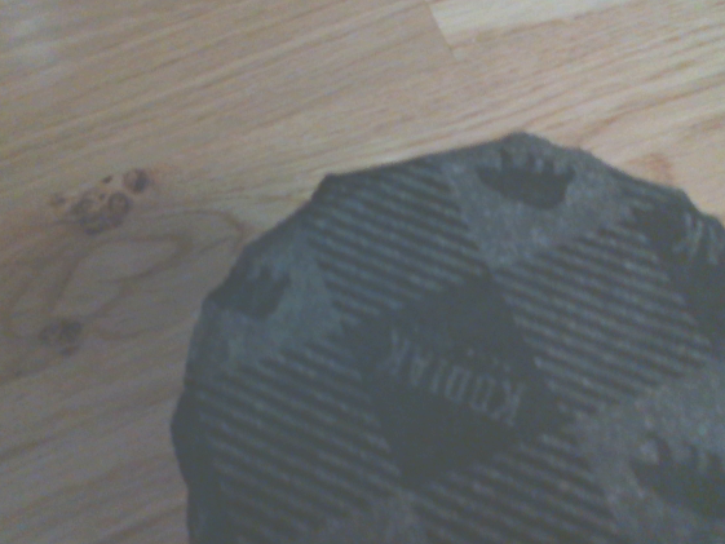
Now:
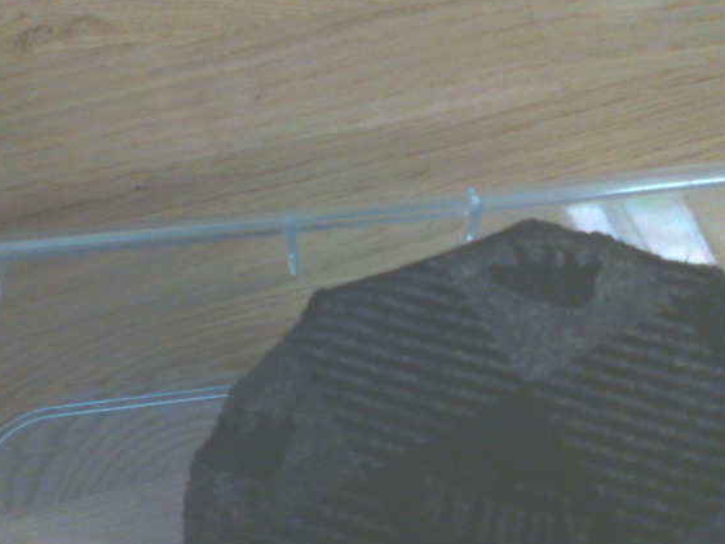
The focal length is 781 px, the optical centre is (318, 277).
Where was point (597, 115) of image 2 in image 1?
out of view
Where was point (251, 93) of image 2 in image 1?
out of view
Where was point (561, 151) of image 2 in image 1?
out of view
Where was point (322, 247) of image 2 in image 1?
out of view
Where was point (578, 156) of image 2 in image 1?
out of view
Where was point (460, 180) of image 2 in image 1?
out of view
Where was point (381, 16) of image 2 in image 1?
out of view
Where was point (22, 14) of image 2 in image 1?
out of view
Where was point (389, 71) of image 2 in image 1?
out of view
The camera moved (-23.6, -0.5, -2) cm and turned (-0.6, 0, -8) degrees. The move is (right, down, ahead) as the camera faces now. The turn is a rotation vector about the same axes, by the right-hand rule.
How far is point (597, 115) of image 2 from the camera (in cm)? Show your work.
In image 1: out of view, so can't triangulate
Depth ≈ 26.3 cm
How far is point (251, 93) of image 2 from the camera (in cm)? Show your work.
In image 1: out of view, so can't triangulate
Depth ≈ 26.5 cm
